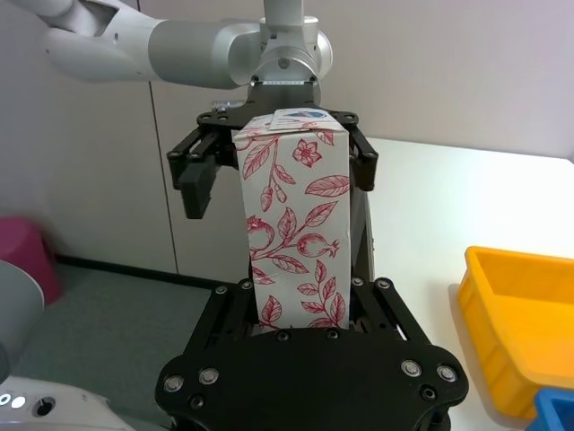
**Question:** how far between the spot at (85, 238) and the spot at (21, 159)
I need it in m.
**Answer:** 0.314 meters or so.

**Question:** how far between the spot at (305, 207) and the spot at (73, 397)
I need it in m.
**Answer:** 0.780 meters or so.

**Question:** how far between the spot at (311, 98) and the spot at (174, 351)
I need it in m.
**Answer:** 1.004 meters or so.

**Question:** The spot at (85, 238) or the spot at (305, 207), which one's closer?
**Answer:** The spot at (305, 207) is closer.

**Question:** What's the range from the camera to the spot at (465, 280)? I need it in m.
**Answer:** 0.439 meters or so.

**Question:** How far back from the lens is the spot at (174, 351)? I need it in m.
**Answer:** Close to 1.046 meters.

**Question:** Which one's nearer, the spot at (21, 159) or the spot at (311, 98)?
**Answer:** Going with the spot at (311, 98).

